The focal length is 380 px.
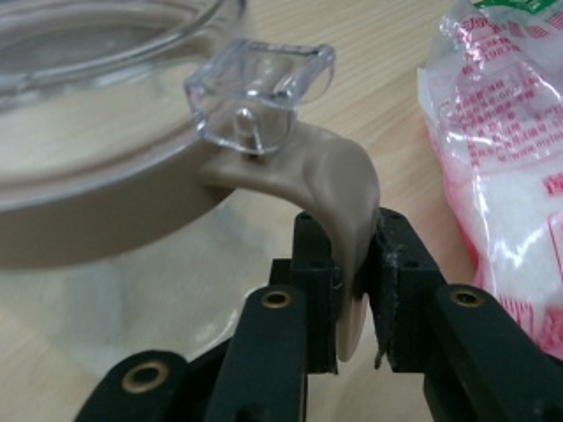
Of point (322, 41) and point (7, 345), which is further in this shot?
point (322, 41)

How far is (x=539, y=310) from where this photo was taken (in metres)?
0.107

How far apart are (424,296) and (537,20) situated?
206mm

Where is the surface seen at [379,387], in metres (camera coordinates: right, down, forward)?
(0.032, 0.058, 0.121)

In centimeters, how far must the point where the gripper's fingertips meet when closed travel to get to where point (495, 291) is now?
4.9

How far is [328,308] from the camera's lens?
0.076 meters

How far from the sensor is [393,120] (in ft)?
0.721

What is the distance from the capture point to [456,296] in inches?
2.63

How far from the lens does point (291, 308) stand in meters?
0.067

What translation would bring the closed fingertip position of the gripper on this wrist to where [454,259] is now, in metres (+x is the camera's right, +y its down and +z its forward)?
(0.051, 0.014, 0.041)

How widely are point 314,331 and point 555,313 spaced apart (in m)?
0.082

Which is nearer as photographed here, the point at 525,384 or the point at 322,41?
the point at 525,384

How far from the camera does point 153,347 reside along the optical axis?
0.125 metres

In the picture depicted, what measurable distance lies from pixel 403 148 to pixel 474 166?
0.067 meters

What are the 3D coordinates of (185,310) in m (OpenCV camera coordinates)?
(-0.035, 0.037, 0.145)

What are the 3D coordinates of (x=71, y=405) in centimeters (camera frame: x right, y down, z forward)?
(-6.6, 6.1, 12.5)

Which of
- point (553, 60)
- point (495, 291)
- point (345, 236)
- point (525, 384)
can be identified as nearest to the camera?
point (525, 384)

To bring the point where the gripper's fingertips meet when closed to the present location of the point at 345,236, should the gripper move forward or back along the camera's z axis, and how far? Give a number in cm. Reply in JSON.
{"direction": "back", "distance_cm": 2.8}

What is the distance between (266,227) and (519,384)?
13.0cm

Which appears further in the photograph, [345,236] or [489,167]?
[489,167]

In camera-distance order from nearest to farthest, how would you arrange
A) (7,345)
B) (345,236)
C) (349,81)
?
(345,236)
(7,345)
(349,81)

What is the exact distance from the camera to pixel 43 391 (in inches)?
5.03

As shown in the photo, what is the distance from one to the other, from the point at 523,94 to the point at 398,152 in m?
0.072

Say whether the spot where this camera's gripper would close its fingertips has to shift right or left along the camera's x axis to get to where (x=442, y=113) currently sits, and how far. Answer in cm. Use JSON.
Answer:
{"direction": "right", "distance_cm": 4.8}

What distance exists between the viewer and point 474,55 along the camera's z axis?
0.503ft

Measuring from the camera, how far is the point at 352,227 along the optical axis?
0.273ft

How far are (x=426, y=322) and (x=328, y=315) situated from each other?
0.019 m
